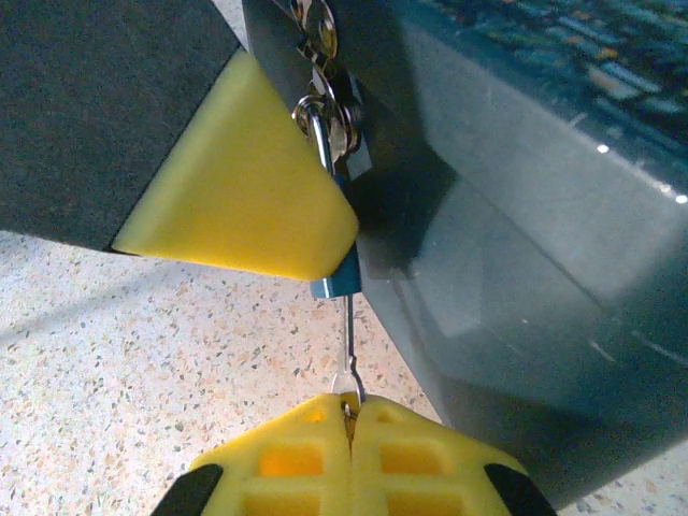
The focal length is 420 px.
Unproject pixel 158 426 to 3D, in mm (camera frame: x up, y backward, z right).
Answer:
(-66, -169, -76)

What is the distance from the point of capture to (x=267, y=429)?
75mm

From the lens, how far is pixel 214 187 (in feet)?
0.200

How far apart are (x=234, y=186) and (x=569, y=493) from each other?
0.084 metres

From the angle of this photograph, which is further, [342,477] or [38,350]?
[38,350]

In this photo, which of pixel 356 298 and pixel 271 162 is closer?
pixel 271 162

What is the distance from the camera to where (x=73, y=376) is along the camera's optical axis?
0.650ft

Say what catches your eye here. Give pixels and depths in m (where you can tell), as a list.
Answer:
- thin dark metal key [346, 346]
- dark blue starry-print rectangular box [516, 215]
- small bluish-grey metal padlock [339, 284]: 0.085 m

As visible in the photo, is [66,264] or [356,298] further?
[66,264]

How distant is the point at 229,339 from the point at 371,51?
0.142m

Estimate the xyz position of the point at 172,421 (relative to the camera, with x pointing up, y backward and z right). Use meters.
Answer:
(-0.064, -0.168, -0.070)

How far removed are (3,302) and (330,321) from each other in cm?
21.2

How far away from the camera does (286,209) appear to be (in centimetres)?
7.0

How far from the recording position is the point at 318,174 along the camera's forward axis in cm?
7.1

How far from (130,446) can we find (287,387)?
0.071m

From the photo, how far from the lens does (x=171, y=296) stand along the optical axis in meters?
0.205

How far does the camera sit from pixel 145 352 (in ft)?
0.628

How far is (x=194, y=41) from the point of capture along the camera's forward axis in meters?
0.056
